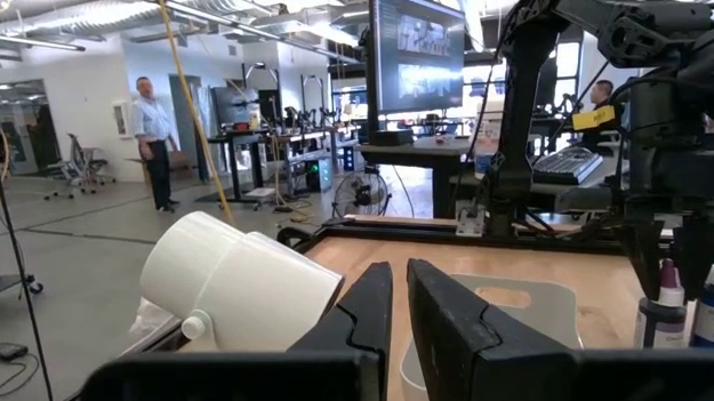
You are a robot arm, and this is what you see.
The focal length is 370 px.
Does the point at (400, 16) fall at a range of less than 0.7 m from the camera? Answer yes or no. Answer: No.
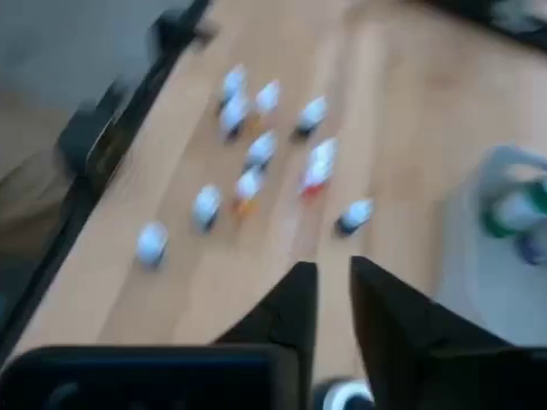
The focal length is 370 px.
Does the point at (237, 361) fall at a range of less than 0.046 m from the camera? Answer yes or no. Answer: Yes.
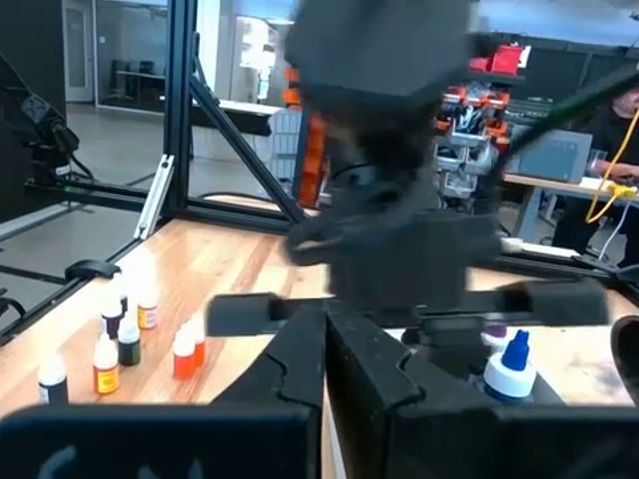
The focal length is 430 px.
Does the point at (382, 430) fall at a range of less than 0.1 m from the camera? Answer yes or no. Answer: Yes.
